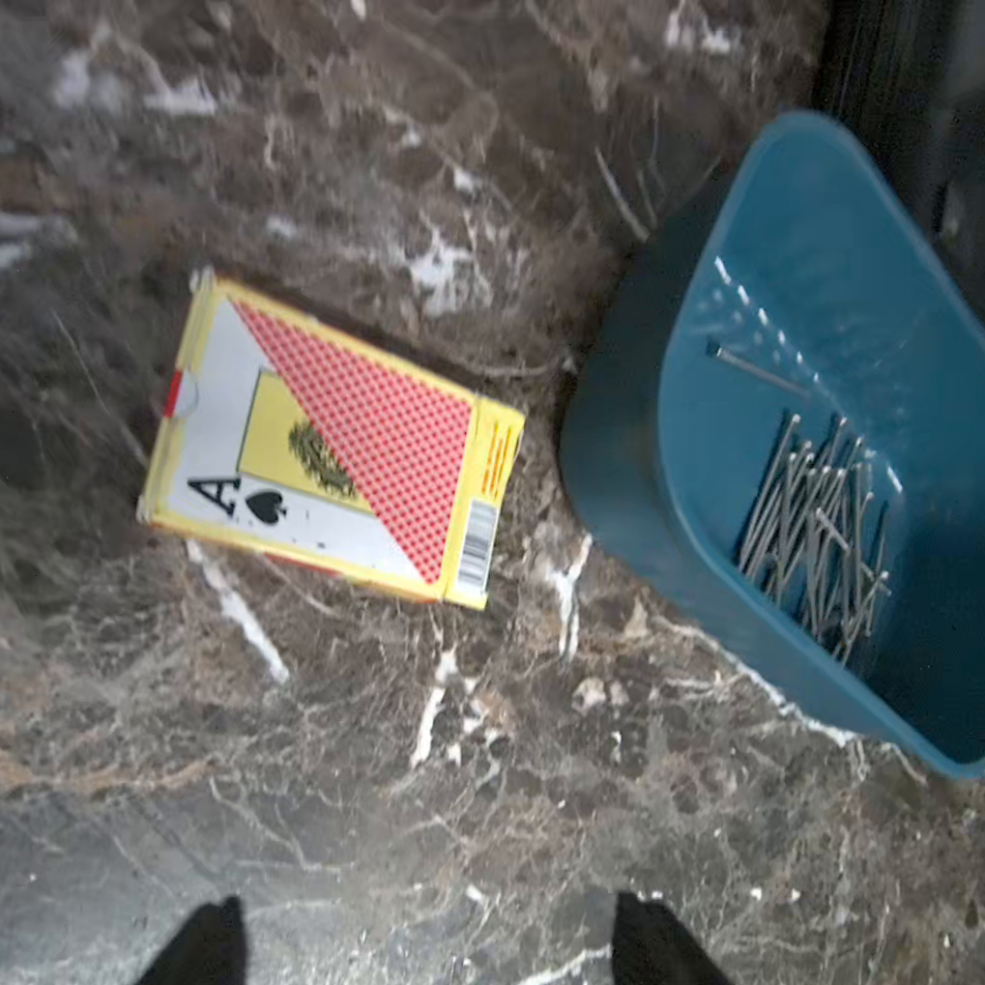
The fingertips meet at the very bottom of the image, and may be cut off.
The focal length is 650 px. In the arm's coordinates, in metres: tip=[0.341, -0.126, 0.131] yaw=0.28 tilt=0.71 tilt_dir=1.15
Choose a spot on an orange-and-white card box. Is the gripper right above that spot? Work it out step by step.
Orange-and-white card box: at (330, 456)
Going straight down, the gripper lands at: (247, 760)
Error right in the image: about 0.018 m
Error up in the image: about 0.084 m
Image right, in the arm's axes = (cos(yaw), sin(yaw)) = (cos(0.28), sin(0.28)) = (0.961, 0.276)
Image up, in the arm's axes = (-sin(yaw), cos(yaw)) = (-0.276, 0.961)
Move = error right * image right + error up * image up = 0.018 * (0.961, 0.276) + 0.084 * (-0.276, 0.961) = (-0.006, 0.086) m
Target = tip + move = (0.341, -0.126) + (-0.006, 0.086) = (0.335, -0.040) m
Length of the move = sqrt((-0.006)^2 + 0.086^2) = 0.086 m
Lined up (within 0.02 m)? 0.086 >= 0.02, so no
